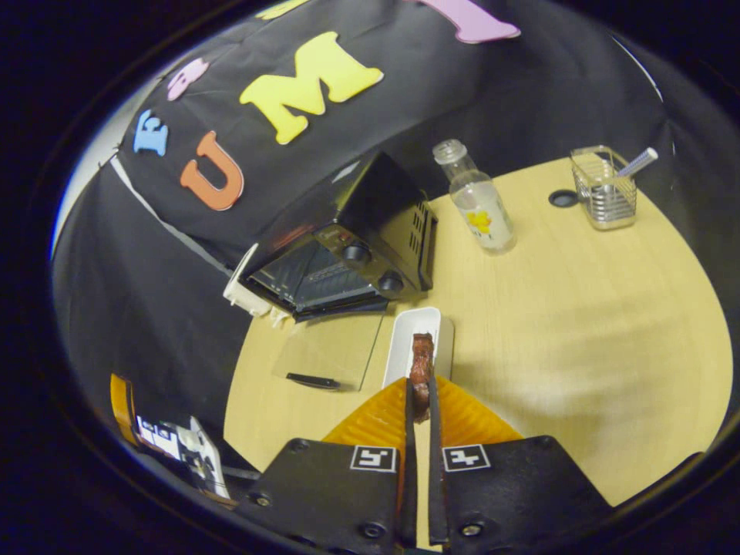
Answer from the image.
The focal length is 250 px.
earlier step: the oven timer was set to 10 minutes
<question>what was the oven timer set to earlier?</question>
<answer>10 minutes</answer>
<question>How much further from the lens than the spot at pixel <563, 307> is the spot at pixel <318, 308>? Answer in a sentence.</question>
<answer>The camera's distance to the spot at pixel <318, 308> is greater than its distance to the spot at pixel <563, 307> by 306 mm.</answer>
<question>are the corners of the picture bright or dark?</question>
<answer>dark, nearly black</answer>
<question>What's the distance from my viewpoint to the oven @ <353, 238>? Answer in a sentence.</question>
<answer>The range from the camera to the oven @ <353, 238> is 297 mm.</answer>
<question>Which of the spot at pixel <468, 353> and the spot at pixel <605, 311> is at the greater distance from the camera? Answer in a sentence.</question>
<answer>Checking the spot at pixel <468, 353> against the spot at pixel <605, 311>, the farther from the camera turns out to be the spot at pixel <468, 353>.</answer>
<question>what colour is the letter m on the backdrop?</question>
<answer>yellow</answer>
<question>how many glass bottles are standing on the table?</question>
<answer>there's one bottle on the table.</answer>
